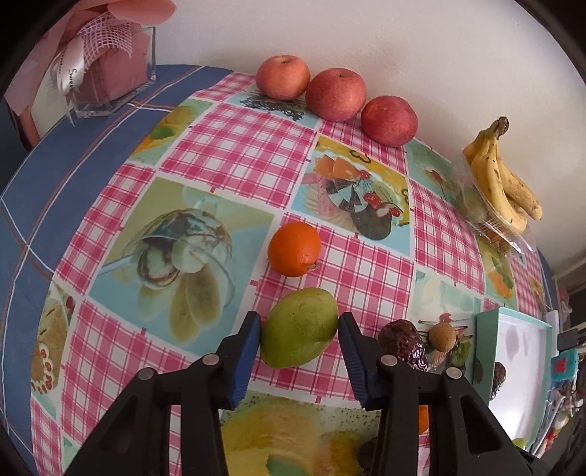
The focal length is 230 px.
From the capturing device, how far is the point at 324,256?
0.166 m

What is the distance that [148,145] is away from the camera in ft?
0.551

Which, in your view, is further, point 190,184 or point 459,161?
point 459,161

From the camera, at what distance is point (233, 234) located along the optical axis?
156mm

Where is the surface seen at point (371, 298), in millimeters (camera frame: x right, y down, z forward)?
(57, 31, 164)

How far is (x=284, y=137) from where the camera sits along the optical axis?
20.3cm

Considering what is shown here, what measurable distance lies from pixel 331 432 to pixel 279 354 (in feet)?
0.257

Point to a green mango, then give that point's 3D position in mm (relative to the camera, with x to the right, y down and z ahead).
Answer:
[299,333], at (1, 37, 105)

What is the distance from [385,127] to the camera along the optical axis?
22.4 cm

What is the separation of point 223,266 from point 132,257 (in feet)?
0.232

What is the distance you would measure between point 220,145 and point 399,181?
19.2 centimetres

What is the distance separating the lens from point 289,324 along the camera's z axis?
10.7 centimetres

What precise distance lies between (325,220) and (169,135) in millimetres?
178

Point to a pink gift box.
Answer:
(106, 77)

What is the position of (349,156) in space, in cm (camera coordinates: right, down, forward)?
(5.5, -10.7, 21.7)

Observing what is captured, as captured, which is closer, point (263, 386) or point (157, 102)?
point (263, 386)

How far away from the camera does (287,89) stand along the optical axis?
0.730 ft

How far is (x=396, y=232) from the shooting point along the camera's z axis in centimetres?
19.1

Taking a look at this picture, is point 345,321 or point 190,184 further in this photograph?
point 190,184
